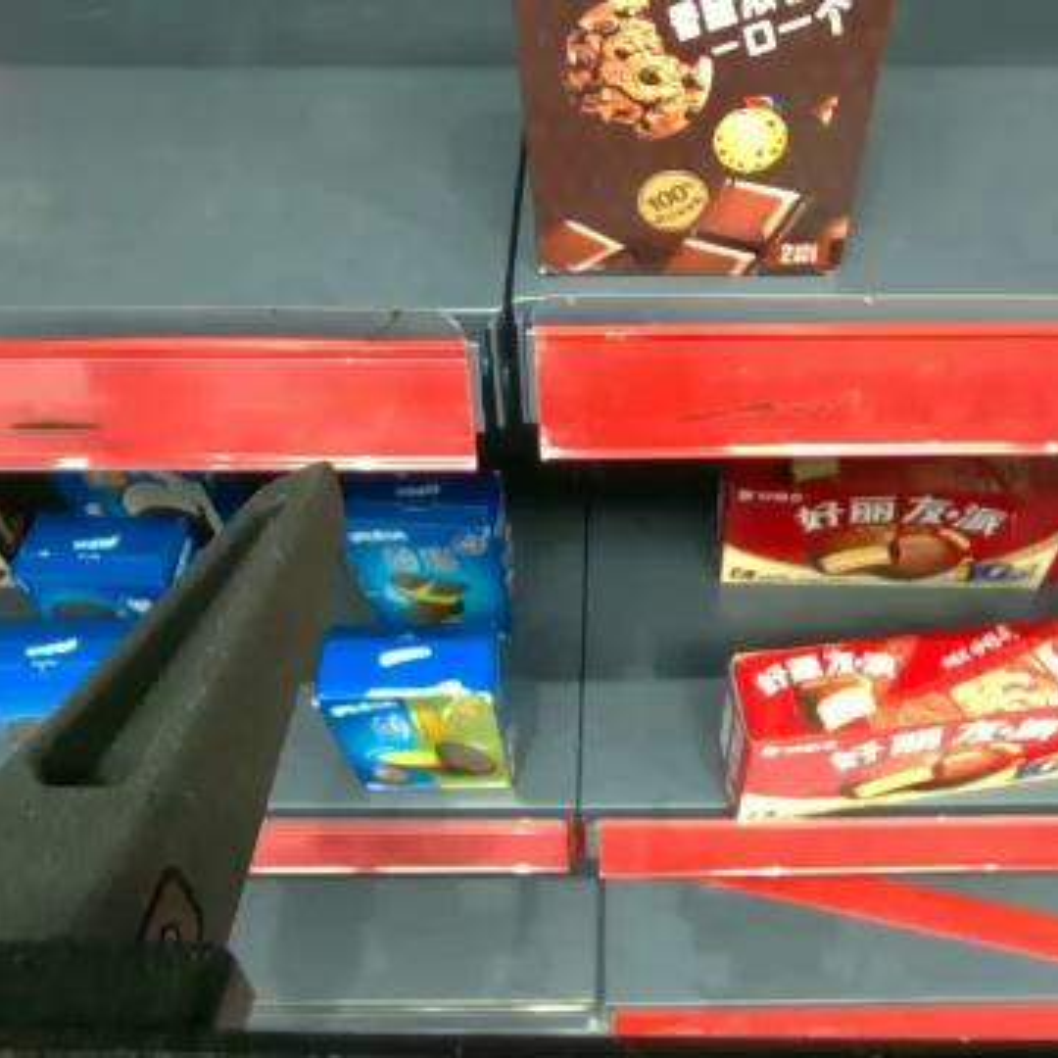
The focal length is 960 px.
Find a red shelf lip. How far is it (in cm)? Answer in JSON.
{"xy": [662, 392], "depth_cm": 28.4}
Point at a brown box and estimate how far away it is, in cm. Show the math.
Position in the image: (695, 98)
Edge pixels: (527, 138), (865, 138)
Size in pixels = 865 - 527 = 338 px
True size: about 8.9 cm
Distance = focal length * true size / size in pixels = 960 * 8.9 / 338 = 25.3 cm
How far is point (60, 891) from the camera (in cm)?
6.6
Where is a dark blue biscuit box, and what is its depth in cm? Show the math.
Position in the image: (101, 562)
Edge pixels: (102, 518), (102, 615)
Size in pixels = 615 - 518 = 97 px
True size: about 5.8 cm
Distance = focal length * true size / size in pixels = 960 * 5.8 / 97 = 57.4 cm
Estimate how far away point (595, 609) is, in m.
0.680
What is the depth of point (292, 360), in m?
0.284
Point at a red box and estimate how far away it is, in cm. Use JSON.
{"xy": [877, 721], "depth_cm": 52.3}
